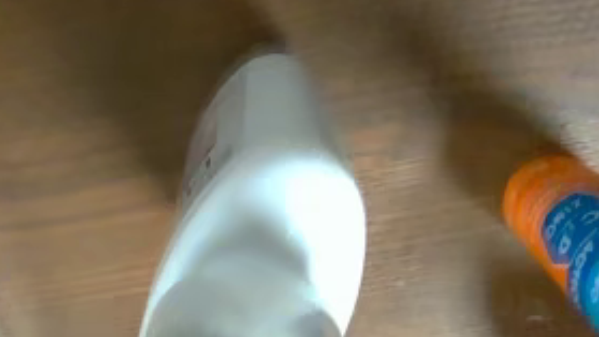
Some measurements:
[INFO] point (65, 5) depth value (cm): 19.4
[INFO] point (142, 86) observed depth (cm): 20.2
[INFO] point (591, 166) distance to camera (cm): 21.3
[INFO] depth of point (144, 159) (cm): 20.8
[INFO] point (80, 316) z distance from camera (cm): 22.2
[INFO] camera range to point (585, 95) (cm): 20.7
